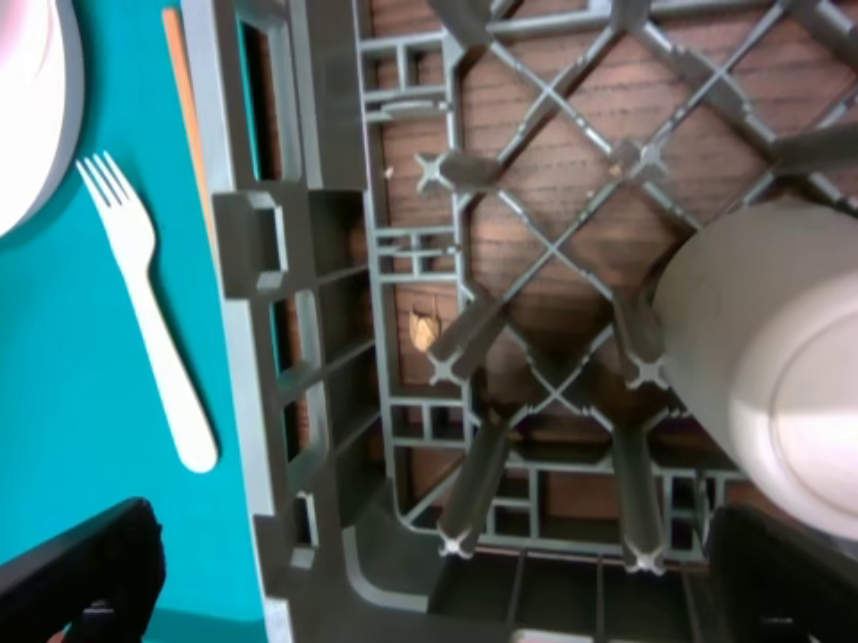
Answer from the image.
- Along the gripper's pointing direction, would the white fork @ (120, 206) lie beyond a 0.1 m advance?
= Yep
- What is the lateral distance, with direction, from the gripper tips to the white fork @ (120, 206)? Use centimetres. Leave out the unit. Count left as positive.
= 15.0
